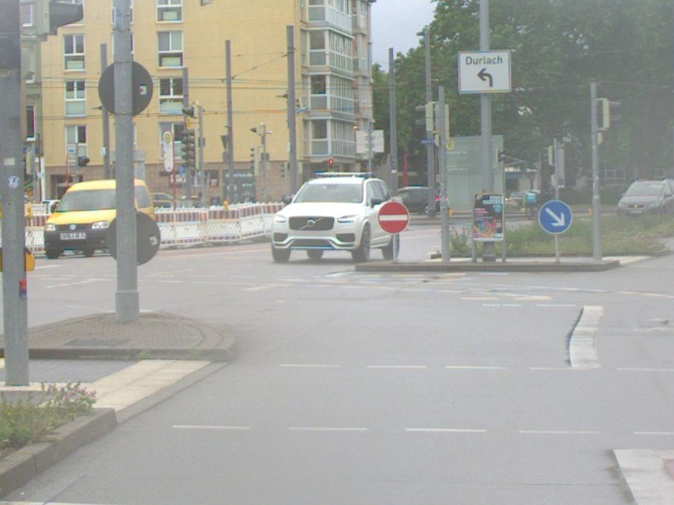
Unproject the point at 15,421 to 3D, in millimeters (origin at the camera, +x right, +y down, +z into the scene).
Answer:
(-1757, 922, 14336)

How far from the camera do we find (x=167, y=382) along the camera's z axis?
65.9 feet

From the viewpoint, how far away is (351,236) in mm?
53806

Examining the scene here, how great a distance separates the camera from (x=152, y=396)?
18.8 meters

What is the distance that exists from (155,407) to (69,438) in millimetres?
3227

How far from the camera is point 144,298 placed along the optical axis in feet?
89.9

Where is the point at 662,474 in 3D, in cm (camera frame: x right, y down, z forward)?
(175, 119, 1415)

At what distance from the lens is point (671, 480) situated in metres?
13.6

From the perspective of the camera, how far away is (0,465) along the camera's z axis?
1214 cm

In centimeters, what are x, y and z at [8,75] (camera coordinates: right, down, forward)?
(-905, -485, 7222)

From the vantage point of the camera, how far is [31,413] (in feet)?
51.0

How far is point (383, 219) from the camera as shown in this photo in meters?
53.8

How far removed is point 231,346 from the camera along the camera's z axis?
2261 cm
